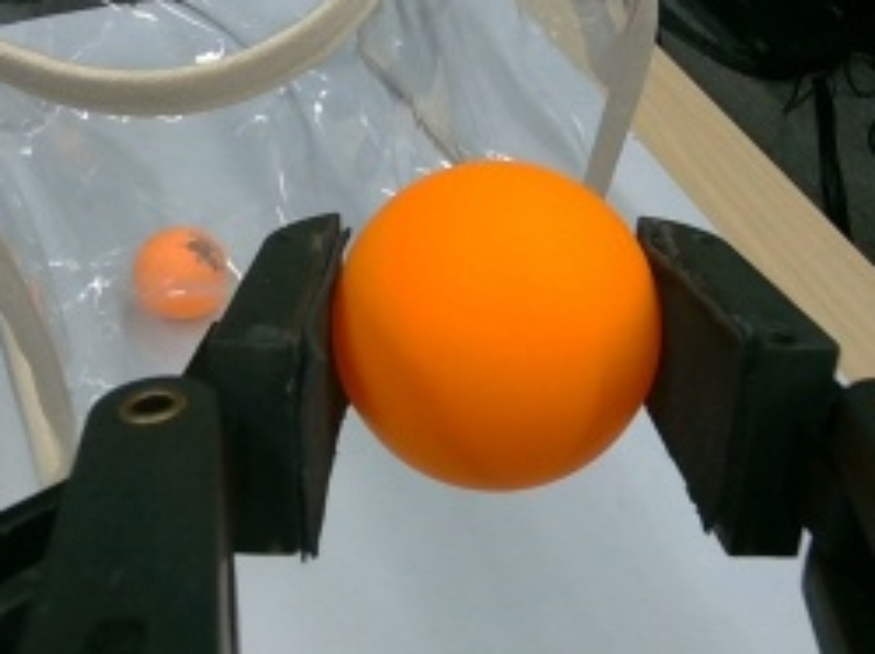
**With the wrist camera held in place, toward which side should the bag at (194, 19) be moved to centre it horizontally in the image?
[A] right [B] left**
[A] right

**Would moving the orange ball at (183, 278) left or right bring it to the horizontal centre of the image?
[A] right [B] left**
[A] right

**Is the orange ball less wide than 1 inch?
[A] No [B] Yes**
[A] No

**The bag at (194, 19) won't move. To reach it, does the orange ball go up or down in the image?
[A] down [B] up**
[B] up

